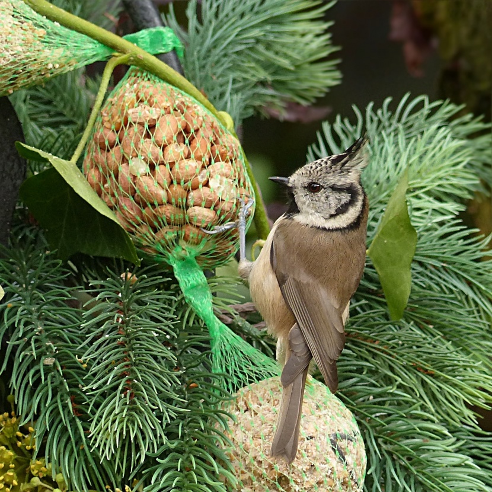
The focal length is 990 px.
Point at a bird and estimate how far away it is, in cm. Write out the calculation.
Pixel: (312, 277)
Edge pixels: (278, 455), (333, 156)
Size in pixels = sqrt((333 - 278)**2 + (455 - 156)**2) = 304 px
Physical size ~ 11.7 cm
Depth = focal length * physical size / size in pixels = 990 * 11.7 / 304 = 38.1 cm
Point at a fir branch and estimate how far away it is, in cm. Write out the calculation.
Pixel: (130, 366)
Edge pixels: (128, 273), (130, 469)
Size in pixels = sqrt((130 - 128)**2 + (469 - 273)**2) = 196 px
Physical size ~ 6.6 cm
Depth = focal length * physical size / size in pixels = 990 * 6.6 / 196 = 33.3 cm
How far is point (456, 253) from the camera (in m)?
0.41
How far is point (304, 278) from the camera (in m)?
0.39
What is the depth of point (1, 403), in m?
0.35
